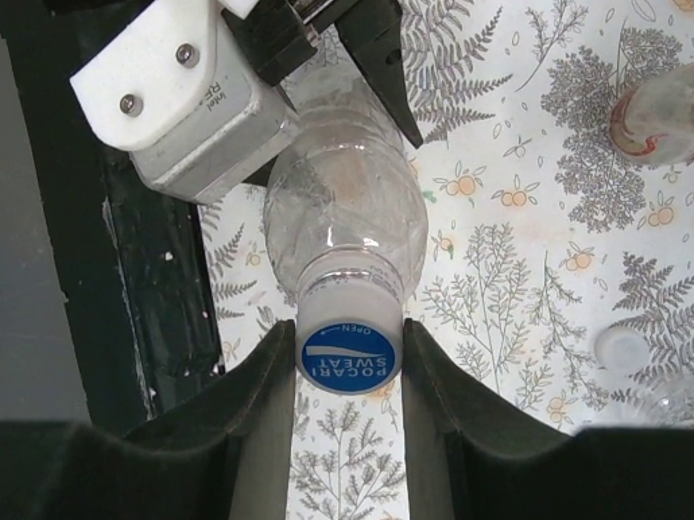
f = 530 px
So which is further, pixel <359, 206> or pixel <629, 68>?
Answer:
Pixel <629, 68> is further.
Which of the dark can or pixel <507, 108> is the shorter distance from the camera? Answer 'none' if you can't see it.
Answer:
none
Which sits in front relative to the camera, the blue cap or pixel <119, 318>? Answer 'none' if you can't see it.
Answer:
The blue cap is closest.
